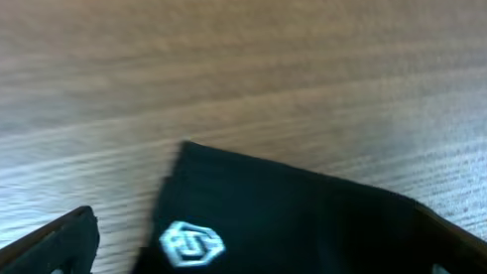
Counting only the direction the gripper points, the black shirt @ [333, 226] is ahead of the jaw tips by 1.3 inches.
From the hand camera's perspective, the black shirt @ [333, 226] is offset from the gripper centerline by 1.4 inches down.
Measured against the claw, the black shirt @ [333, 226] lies right.
